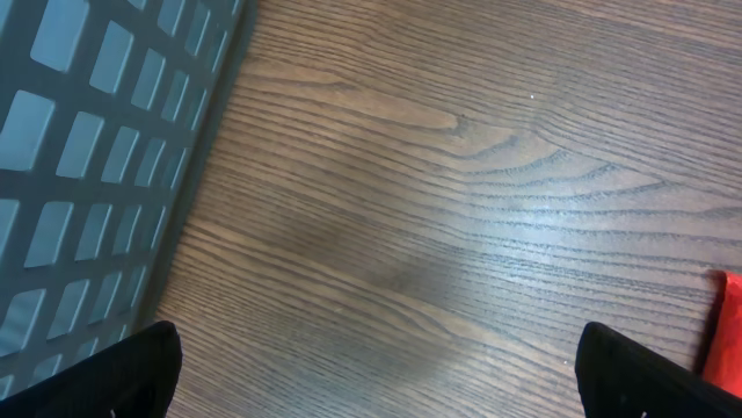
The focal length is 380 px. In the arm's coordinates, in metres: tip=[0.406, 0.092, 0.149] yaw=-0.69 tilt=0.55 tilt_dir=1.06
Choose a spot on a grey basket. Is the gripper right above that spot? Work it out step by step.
Grey basket: pixel (119, 69)
Going straight down, the gripper lands at: (396, 280)
Gap right in the image ≈ -0.106 m
Gap up in the image ≈ 0.094 m
Image right, in the arm's axes = (cos(yaw), sin(yaw)) = (cos(-0.69), sin(-0.69)) = (0.771, -0.637)
Image up, in the arm's axes = (-sin(yaw), cos(yaw)) = (0.637, 0.771)
Move = gap right * image right + gap up * image up = -0.106 * (0.771, -0.637) + 0.094 * (0.637, 0.771) = (-0.022, 0.140) m
Goal = tip + move = (0.406, 0.092) + (-0.022, 0.140) = (0.384, 0.232) m
Distance to move = sqrt((-0.022)^2 + 0.140^2) = 0.142 m
Lined up (within 0.02 m)? 0.142 >= 0.02, so no
